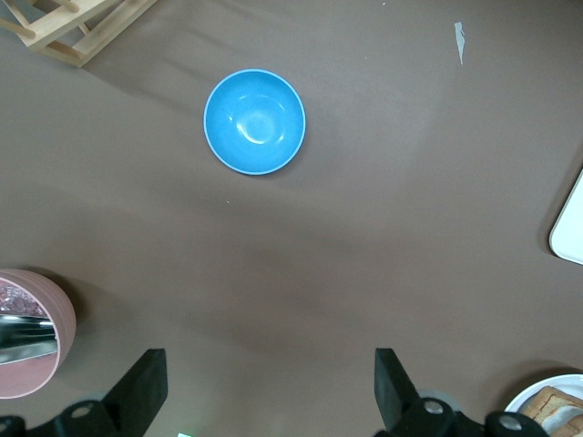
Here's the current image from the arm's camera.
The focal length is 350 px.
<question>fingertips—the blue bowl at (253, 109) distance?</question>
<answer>397 mm</answer>
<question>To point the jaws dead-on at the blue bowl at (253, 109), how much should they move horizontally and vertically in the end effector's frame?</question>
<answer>left: 47 mm and up: 190 mm</answer>
